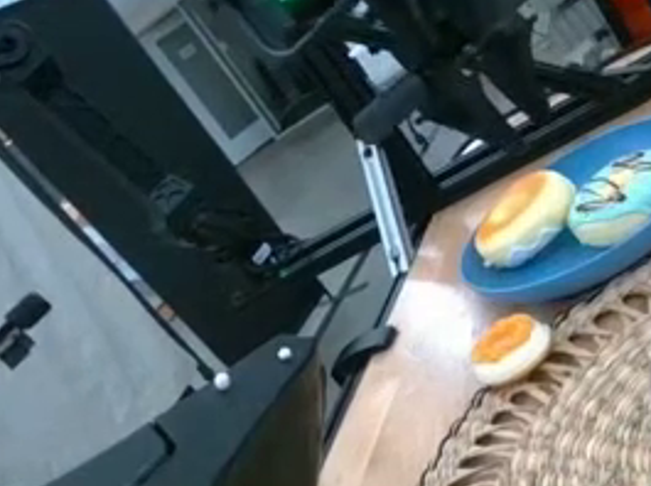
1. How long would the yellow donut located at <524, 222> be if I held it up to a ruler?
I make the yellow donut located at <524, 222> about 0.079 m.
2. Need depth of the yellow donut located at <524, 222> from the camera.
Looks like 0.540 m.
